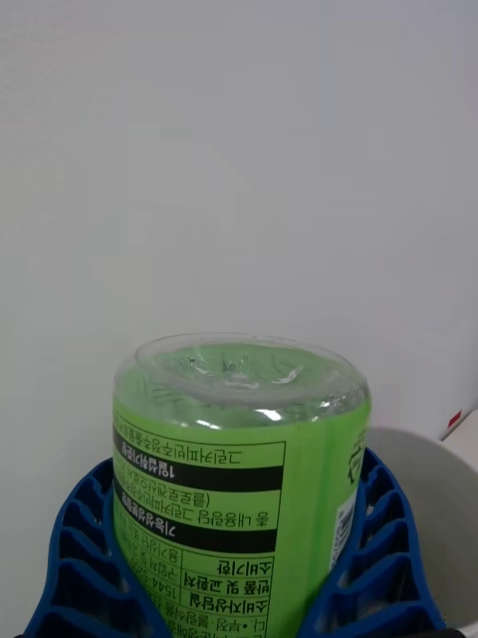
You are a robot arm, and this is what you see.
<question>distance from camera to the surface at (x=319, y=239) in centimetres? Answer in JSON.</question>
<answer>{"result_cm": 34.4}</answer>
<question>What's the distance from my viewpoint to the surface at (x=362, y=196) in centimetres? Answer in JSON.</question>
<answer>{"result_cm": 35.9}</answer>
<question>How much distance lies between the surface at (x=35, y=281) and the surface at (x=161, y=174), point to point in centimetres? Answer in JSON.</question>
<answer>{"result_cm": 10.2}</answer>
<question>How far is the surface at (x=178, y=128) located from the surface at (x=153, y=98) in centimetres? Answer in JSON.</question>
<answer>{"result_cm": 2.2}</answer>
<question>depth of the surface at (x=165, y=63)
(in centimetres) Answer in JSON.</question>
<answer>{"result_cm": 23.0}</answer>
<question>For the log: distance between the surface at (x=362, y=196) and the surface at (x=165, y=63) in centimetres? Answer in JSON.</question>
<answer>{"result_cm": 20.8}</answer>
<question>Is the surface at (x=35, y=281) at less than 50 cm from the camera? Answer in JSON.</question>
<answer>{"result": true}</answer>
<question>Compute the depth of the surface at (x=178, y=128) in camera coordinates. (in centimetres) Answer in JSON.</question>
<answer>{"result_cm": 24.8}</answer>
